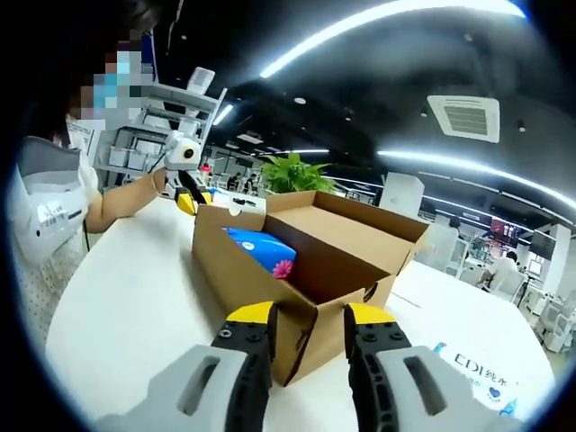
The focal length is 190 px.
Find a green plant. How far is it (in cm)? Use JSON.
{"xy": [286, 175], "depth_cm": 83.0}
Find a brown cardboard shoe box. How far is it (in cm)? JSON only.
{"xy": [353, 247], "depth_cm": 27.6}
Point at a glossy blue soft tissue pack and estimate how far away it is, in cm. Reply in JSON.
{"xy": [276, 256], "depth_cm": 29.9}
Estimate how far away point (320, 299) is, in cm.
26.7
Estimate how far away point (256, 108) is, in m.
3.795
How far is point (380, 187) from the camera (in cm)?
535.2
